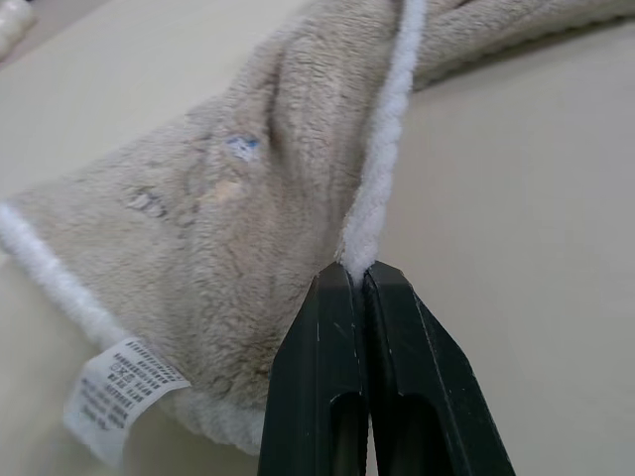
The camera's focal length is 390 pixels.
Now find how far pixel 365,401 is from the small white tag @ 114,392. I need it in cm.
6.5 cm

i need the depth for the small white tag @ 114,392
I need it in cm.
9.2 cm

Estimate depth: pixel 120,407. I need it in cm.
9.0 cm

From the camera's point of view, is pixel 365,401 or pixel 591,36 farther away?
pixel 591,36

